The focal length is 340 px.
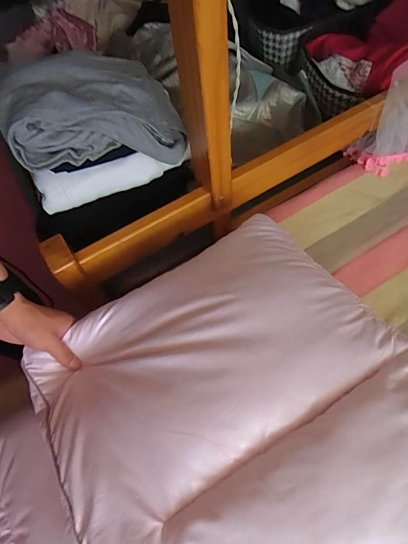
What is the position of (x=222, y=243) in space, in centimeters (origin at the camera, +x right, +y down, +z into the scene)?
(3.0, -4.4, 54.0)

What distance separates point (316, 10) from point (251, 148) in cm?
47.5

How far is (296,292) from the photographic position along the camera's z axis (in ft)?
1.447

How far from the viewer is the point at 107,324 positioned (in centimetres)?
49.8

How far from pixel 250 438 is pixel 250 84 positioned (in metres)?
0.783

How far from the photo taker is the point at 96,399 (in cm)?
43.5

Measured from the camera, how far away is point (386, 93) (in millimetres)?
715

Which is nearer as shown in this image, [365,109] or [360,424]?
[360,424]

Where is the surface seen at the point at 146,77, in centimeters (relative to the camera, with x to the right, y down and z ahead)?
(-10.7, -36.5, 66.1)

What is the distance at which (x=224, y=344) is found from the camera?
41.0 centimetres

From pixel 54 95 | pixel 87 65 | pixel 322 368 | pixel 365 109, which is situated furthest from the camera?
pixel 365 109

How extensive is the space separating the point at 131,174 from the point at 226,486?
526mm

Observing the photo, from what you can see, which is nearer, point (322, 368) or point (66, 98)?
point (322, 368)

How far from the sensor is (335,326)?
0.418 meters

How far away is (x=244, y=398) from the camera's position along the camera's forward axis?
37.0 centimetres

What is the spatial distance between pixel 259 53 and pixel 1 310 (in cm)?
94.2

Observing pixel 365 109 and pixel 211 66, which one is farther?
pixel 365 109

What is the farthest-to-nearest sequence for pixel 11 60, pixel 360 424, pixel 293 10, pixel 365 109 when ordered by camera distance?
pixel 11 60, pixel 293 10, pixel 365 109, pixel 360 424

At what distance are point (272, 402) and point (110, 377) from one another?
211 millimetres

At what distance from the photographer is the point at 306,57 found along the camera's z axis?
2.824 feet

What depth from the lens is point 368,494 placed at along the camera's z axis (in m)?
0.308

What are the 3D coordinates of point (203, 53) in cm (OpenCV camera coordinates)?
(0.1, -25.7, 41.1)

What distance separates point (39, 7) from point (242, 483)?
1.381 meters
